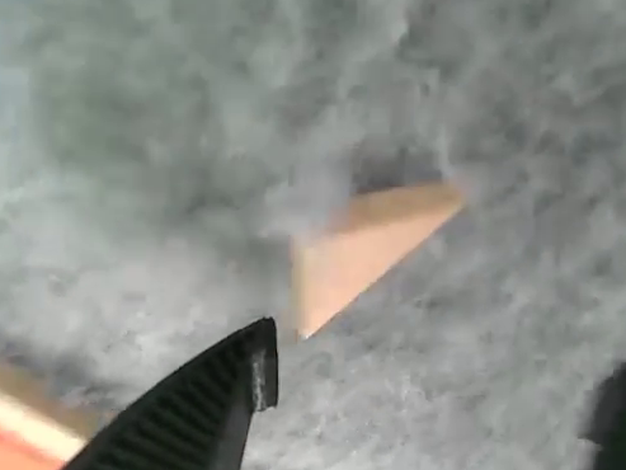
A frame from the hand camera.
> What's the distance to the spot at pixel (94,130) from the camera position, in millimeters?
Somewhere near 108 millimeters.
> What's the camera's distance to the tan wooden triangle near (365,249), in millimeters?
Approximately 123 millimeters.
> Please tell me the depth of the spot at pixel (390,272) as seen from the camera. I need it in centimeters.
The spot at pixel (390,272) sits about 12.9 centimeters away.
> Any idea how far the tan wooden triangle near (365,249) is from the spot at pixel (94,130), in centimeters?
Best guess: 5.8 centimeters.
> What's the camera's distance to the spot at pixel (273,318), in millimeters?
Somewhere near 133 millimeters.
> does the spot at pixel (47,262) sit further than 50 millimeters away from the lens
Yes
